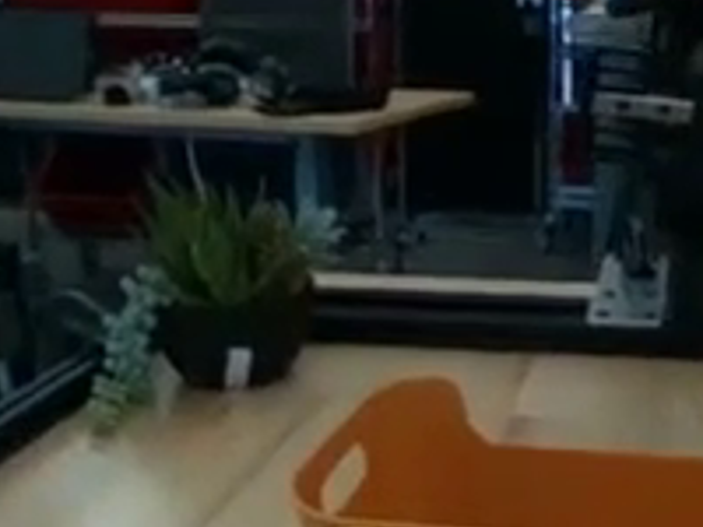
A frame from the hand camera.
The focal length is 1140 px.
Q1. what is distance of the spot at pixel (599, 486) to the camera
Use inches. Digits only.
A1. 17.9

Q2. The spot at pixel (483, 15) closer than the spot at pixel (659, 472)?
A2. nope

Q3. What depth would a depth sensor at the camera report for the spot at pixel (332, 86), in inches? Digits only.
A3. 114.5

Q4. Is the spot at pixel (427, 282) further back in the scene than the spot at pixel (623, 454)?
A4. yep

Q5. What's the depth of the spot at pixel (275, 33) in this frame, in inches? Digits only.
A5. 117.8

